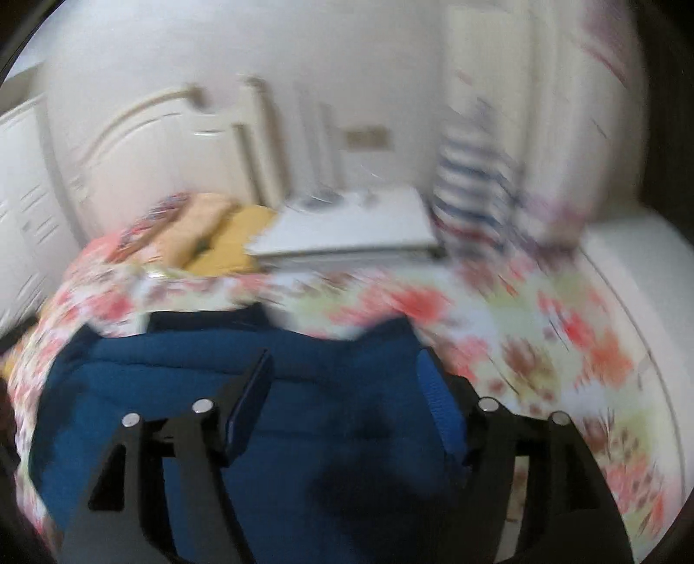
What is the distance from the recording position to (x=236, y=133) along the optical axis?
862 millimetres

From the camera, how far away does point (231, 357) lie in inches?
8.61

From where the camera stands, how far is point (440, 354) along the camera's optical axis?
252mm

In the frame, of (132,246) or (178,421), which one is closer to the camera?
(178,421)

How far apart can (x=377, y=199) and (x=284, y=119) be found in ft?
1.578

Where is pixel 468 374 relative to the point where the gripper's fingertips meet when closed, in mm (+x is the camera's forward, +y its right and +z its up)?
(100, 117, -49)

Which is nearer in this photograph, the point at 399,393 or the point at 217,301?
the point at 399,393

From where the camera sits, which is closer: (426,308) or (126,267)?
(426,308)

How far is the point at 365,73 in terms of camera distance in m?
0.729

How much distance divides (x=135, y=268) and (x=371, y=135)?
87.4 centimetres

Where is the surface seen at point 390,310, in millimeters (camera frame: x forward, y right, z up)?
(309, 52, -29)

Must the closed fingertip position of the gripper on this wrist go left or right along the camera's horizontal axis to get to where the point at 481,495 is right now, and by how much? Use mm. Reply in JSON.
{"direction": "right", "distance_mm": 30}

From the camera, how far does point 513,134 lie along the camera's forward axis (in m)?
0.427

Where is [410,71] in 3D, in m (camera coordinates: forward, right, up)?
(0.698, 0.229, 0.752)

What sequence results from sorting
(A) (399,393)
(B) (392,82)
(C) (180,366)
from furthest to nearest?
1. (B) (392,82)
2. (C) (180,366)
3. (A) (399,393)

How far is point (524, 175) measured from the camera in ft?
1.392

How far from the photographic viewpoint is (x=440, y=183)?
719 millimetres

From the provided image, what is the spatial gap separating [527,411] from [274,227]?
2.861ft

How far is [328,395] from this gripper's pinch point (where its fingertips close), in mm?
80

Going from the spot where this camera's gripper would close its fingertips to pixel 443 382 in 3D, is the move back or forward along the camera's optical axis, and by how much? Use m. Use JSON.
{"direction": "back", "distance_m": 0.040}

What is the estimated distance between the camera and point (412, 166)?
93.8cm

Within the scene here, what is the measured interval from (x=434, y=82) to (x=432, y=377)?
1014 millimetres

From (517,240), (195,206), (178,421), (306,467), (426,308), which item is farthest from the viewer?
(195,206)

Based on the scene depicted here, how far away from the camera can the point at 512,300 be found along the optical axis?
11.35 inches

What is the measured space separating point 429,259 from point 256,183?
2.520 ft

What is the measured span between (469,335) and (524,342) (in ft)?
0.217

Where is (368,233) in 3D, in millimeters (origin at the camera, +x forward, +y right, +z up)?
(748, 63, 148)
